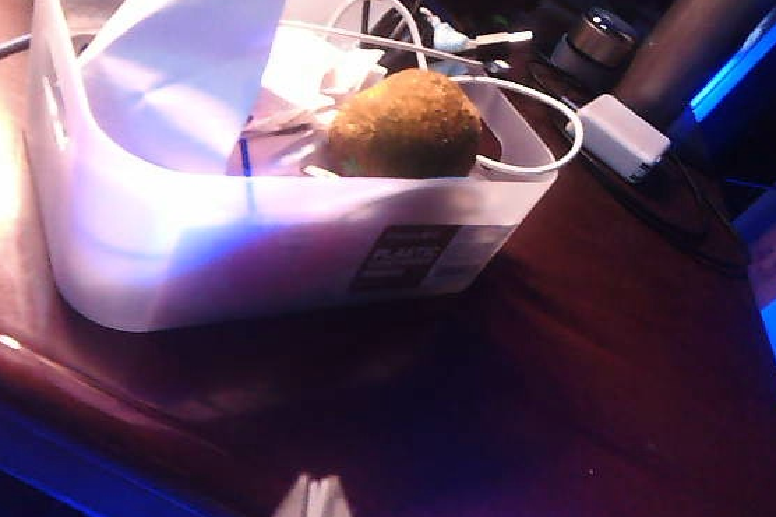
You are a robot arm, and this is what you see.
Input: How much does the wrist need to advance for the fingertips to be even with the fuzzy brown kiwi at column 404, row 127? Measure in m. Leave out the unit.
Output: 0.185
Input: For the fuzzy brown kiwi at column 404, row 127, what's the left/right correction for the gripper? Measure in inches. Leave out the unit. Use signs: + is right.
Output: +0.7
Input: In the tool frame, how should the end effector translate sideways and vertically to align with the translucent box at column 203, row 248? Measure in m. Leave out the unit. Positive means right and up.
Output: (-0.055, -0.035)
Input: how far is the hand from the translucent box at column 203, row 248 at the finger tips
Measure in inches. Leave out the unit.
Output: 5.7
